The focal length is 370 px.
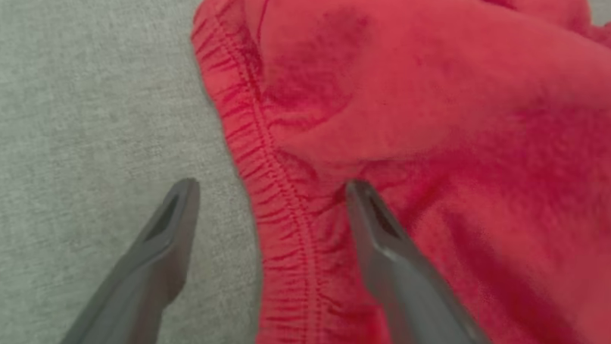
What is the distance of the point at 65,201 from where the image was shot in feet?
0.341

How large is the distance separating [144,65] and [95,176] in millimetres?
45

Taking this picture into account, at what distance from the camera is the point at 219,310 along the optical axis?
106mm

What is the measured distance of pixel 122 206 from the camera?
0.108 meters

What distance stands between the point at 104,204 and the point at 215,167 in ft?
0.121

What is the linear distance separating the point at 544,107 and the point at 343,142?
0.156 ft

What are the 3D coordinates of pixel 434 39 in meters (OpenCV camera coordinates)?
(0.031, -0.032, 0.091)

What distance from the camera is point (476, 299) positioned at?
99mm

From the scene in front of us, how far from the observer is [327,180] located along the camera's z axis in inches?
4.36

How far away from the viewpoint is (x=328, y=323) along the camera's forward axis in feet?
0.341

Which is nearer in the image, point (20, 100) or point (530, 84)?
point (530, 84)

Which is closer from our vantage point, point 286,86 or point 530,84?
point 530,84

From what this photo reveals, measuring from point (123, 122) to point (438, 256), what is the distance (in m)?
0.106

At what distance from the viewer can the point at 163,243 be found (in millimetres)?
76

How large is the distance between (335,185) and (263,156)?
0.081 ft

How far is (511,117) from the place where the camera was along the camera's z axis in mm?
91

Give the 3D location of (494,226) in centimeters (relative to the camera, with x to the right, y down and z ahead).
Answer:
(4.6, 1.3, 9.4)

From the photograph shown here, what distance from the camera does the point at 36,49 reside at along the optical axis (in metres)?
0.121

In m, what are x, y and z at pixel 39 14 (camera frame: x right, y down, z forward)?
(-0.101, -0.061, 0.127)

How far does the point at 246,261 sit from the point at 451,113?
71mm

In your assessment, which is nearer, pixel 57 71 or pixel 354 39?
pixel 354 39
